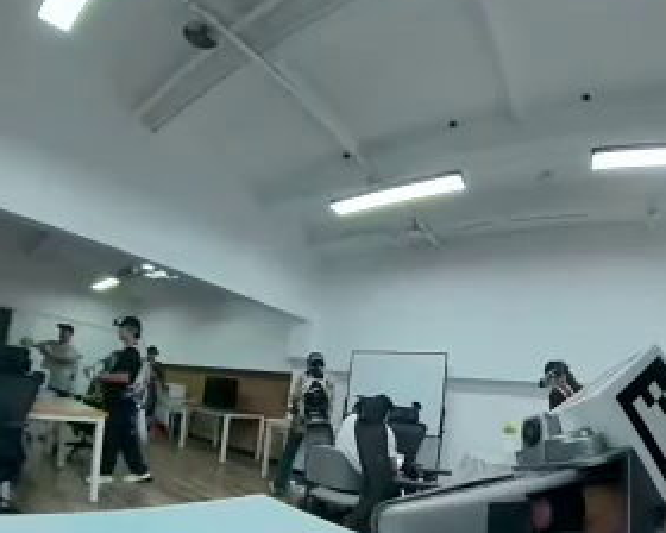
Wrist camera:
> The spot at pixel [32, 165] is how far from the camera, in m? Roughly is fine.
approx. 2.3 meters
> How far is the spot at pixel [353, 320] from where the picture was taken, in m? Roughly is fine.
approx. 4.6 meters
> I want the one farther from the camera, the spot at pixel [562, 479] or the spot at pixel [595, 120].
the spot at pixel [595, 120]
> Which is farther away in this picture, the spot at pixel [229, 410] or the spot at pixel [222, 55]?
the spot at pixel [229, 410]
> Find the depth of the spot at pixel [374, 153]. [m] Roughly is fine.
approx. 3.6 meters
> Find the distance between the spot at pixel [229, 410] and the spot at pixel [374, 153]. [m] Roughly is fine.
approx. 3.9 meters
> How far does the spot at pixel [222, 55] sit from the spot at pixel [562, 479], in m? Roughly is fine.
approx. 3.1 meters
